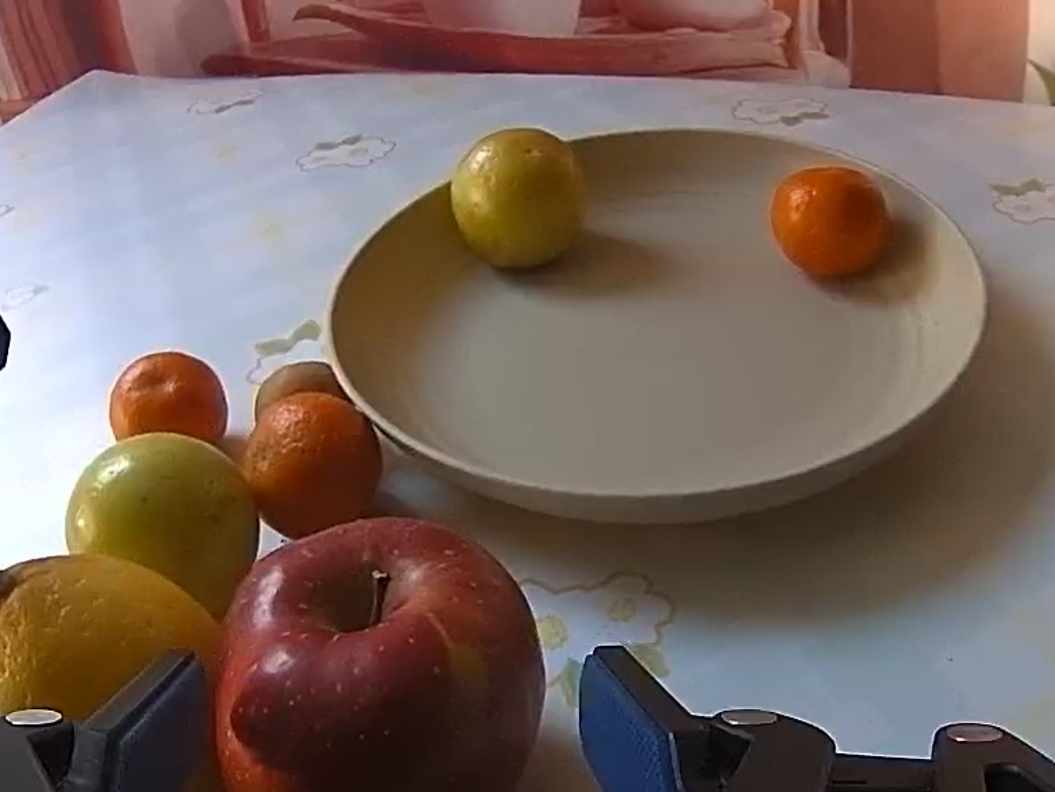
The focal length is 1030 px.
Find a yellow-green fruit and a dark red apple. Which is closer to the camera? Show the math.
Yellow-green fruit: pixel (520, 188), depth ≈ 32.7 cm
Dark red apple: pixel (382, 674), depth ≈ 13.7 cm
Depths: 13.7 < 32.7
Answer: dark red apple
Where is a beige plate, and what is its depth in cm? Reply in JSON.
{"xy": [665, 375], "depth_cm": 29.2}
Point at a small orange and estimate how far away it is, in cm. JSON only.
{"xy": [826, 213], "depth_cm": 29.7}
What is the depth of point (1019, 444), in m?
0.244
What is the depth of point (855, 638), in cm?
21.2
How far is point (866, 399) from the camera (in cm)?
26.3
